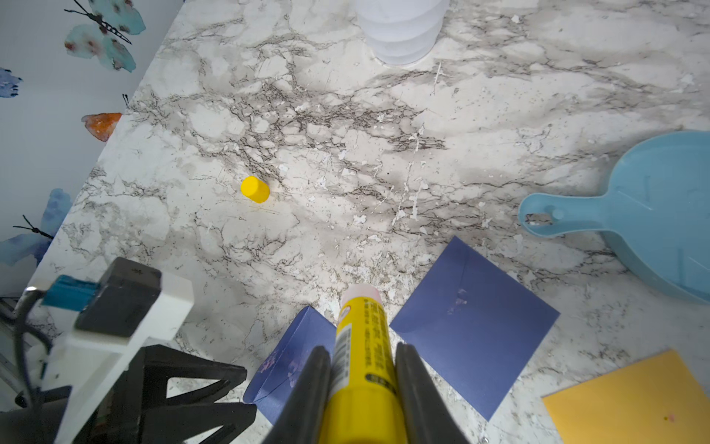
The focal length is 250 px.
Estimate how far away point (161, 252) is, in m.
0.34
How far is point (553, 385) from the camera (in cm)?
21.4
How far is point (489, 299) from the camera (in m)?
0.24
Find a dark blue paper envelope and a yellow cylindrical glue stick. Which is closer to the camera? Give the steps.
Dark blue paper envelope: pixel (474, 321), depth ~ 23.9 cm
Yellow cylindrical glue stick: pixel (363, 418), depth ~ 6.0 cm
Depths: 6.0 < 23.9
Closer: yellow cylindrical glue stick
